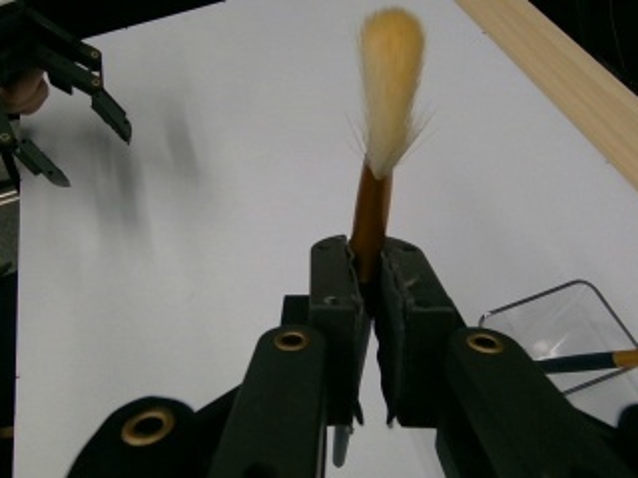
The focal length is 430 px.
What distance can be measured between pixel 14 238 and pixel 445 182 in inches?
44.94

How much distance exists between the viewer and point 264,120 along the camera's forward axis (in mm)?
433

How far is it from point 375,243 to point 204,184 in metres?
0.326

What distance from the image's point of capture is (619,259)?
0.320 meters

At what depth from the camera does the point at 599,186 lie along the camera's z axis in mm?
355

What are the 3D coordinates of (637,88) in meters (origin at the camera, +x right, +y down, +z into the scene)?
(0.962, -0.456, 1.299)

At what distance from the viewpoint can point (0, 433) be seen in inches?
16.01

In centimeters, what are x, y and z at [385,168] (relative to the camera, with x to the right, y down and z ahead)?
(1.4, -1.4, 8.8)

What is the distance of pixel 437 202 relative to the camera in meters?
0.360

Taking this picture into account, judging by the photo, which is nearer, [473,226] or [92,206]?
[473,226]

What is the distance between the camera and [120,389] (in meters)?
0.306

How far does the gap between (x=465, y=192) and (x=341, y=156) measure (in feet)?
0.373

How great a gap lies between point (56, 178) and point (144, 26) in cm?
30.8

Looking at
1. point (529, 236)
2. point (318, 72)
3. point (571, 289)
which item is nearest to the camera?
point (571, 289)

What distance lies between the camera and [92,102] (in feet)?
1.107

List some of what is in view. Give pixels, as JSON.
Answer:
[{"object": "brush", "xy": [389, 90]}]

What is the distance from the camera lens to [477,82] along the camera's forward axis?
0.430 m

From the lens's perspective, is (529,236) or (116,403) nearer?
(116,403)
